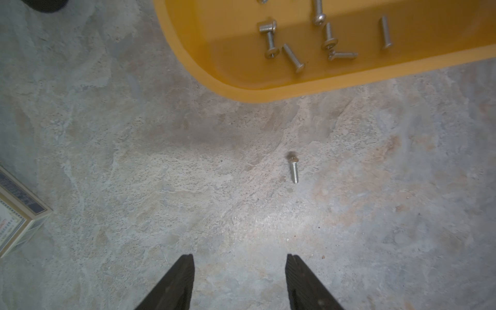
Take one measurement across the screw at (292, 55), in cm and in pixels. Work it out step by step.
Actual size ≈ 2.3 cm
Opposite edges: (286, 44), (301, 70)
Size in the image = √((301 − 286)² + (70 − 44)²) = 30 px
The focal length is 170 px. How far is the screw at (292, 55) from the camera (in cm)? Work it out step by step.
Distance = focal length × actual size ÷ size in the image = 170 × 2.3 ÷ 30 = 13.0 cm
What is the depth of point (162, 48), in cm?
14.3
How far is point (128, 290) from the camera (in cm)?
19.5
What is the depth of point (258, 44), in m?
0.137
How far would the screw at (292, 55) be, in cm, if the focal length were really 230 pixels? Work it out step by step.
Distance = focal length × actual size ÷ size in the image = 230 × 2.3 ÷ 30 = 17.6 cm
